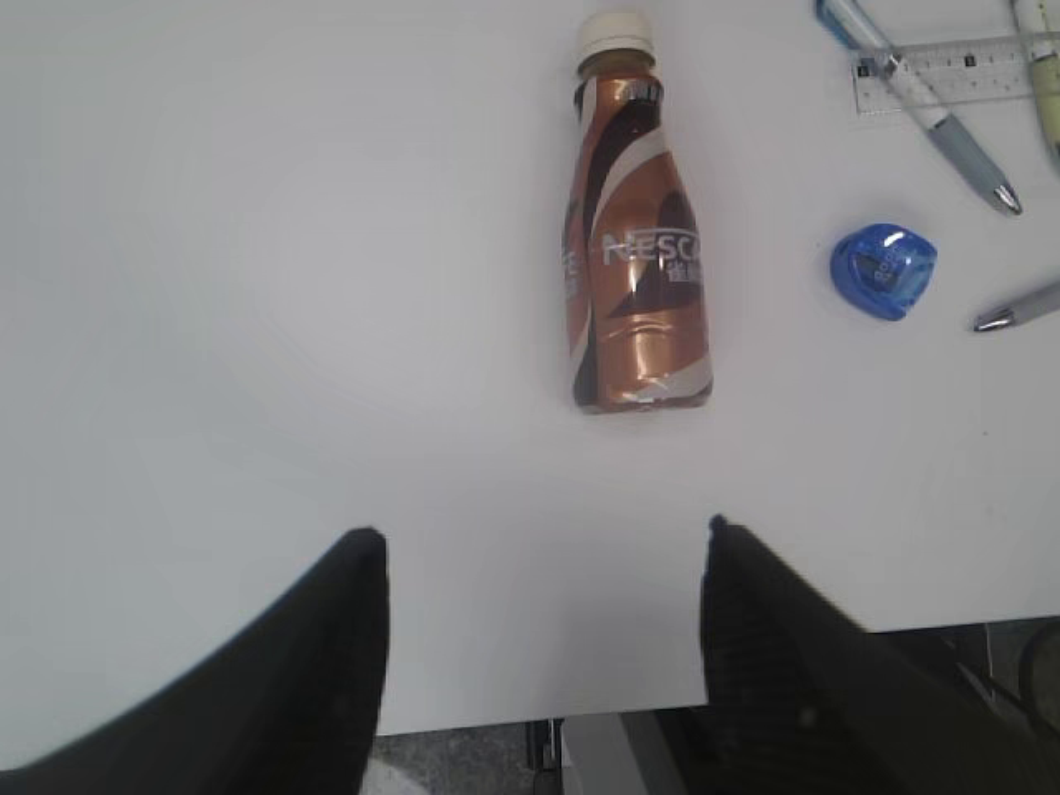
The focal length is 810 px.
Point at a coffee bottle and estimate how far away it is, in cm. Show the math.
Pixel: (631, 239)
Edge pixels: (567, 215), (689, 205)
Size in pixels = sqrt((689 - 567)^2 + (215 - 205)^2) = 122 px
Real size ≈ 4.9 cm
Depth = focal length * real size / size in pixels = 810 * 4.9 / 122 = 32.5 cm
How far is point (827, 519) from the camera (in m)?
0.368
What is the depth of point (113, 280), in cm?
36.3
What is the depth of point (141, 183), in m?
0.366
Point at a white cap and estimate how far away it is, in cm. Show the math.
Pixel: (605, 32)
Edge pixels: (579, 38), (650, 30)
Size in pixels = sqrt((650 - 579)^2 + (38 - 30)^2) = 71 px
Real size ≈ 2.9 cm
Depth = focal length * real size / size in pixels = 810 * 2.9 / 71 = 33.1 cm
